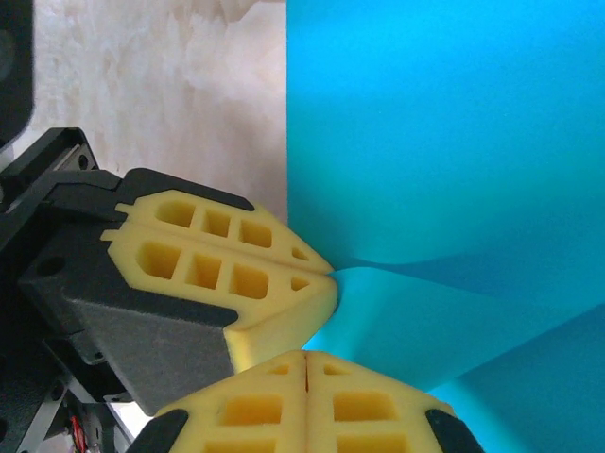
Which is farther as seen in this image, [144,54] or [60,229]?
[144,54]

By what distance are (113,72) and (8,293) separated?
0.194m

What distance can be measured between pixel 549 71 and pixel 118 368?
0.391 ft

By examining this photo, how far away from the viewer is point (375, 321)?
0.109 metres

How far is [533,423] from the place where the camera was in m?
0.082

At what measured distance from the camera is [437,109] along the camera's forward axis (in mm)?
91

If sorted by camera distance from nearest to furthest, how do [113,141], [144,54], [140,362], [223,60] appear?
[140,362], [223,60], [144,54], [113,141]

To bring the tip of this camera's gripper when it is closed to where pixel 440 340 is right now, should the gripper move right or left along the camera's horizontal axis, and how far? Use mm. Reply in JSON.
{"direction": "right", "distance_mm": 35}

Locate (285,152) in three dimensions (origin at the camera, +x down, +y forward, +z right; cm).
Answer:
(-2.7, 13.0, -0.6)

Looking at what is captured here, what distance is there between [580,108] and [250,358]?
8.9 centimetres

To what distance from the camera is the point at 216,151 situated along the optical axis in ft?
0.525

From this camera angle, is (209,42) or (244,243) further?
(209,42)

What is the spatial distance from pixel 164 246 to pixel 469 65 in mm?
86

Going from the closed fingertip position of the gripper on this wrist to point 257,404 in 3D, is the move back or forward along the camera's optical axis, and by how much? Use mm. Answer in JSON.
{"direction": "back", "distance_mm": 22}

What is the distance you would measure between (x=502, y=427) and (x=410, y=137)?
0.243 feet

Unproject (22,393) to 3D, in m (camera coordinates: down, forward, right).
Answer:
(0.040, 0.090, -0.069)

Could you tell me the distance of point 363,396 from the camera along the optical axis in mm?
71

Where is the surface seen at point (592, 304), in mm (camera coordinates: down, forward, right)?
(15, 73, 57)

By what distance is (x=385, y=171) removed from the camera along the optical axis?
0.103 metres

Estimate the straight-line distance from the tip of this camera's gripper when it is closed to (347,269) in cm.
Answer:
3.4

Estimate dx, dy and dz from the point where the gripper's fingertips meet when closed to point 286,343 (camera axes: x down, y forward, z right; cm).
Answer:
(-0.4, 0.9, -0.5)

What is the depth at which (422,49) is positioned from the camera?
9.2 centimetres

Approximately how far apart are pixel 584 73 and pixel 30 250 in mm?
127

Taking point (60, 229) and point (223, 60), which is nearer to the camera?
point (60, 229)

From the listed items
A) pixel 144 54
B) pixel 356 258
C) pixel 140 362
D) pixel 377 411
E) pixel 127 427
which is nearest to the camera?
pixel 377 411

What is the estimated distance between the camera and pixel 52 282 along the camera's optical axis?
8.3 centimetres

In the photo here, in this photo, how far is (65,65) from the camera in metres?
0.300
